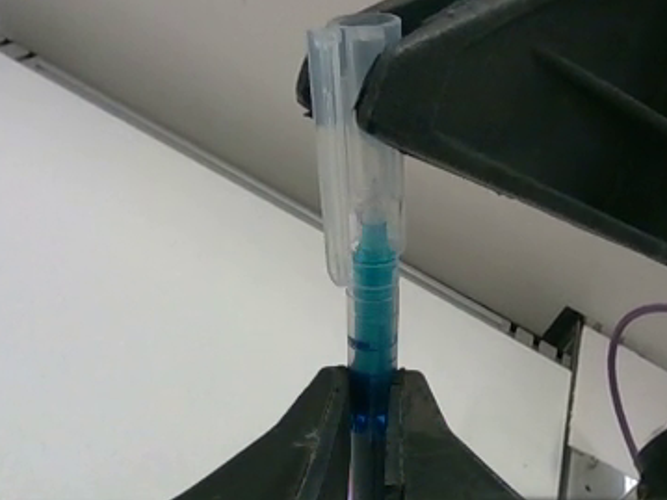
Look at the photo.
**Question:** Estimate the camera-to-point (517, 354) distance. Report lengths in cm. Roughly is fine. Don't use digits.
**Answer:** Seventy-three centimetres.

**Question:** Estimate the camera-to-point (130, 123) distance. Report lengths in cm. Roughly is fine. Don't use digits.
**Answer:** Eighty centimetres.

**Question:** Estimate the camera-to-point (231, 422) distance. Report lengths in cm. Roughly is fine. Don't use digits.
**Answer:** Fifty-three centimetres.

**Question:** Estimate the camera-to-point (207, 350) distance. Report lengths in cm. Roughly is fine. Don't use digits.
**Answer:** Fifty-eight centimetres.

